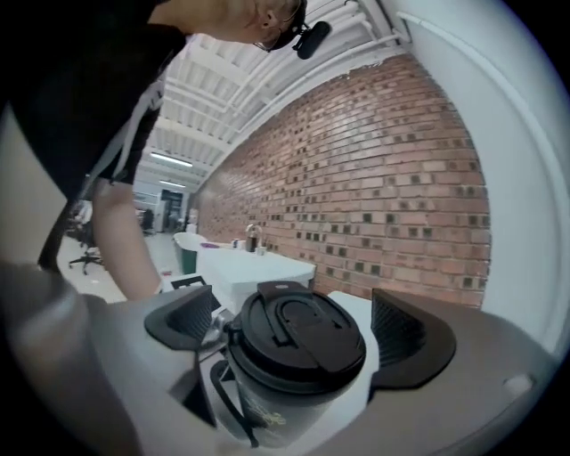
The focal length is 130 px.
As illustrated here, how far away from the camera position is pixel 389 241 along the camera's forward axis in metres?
0.513

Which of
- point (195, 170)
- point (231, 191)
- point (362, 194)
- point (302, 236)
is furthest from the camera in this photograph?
point (195, 170)

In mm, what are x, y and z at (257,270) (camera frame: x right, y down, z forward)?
(-151, 235, 636)

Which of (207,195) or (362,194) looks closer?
(362,194)

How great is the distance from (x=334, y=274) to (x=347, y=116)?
3.322ft

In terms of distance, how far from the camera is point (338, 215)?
71.2 cm

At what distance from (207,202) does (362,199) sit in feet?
11.454

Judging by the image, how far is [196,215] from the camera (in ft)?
12.664

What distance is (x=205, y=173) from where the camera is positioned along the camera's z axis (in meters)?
4.105

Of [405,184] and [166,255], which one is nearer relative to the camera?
[405,184]

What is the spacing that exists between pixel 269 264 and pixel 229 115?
2.544 m

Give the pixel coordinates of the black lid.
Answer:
[299, 343]

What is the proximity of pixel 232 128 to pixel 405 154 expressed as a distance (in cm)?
238.2

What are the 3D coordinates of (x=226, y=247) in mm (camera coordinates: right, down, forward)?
(-600, 239, 1233)

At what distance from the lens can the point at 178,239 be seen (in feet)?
6.573

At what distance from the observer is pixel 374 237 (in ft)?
1.849

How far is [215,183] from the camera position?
2.779m

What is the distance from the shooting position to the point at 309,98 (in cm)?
102.8
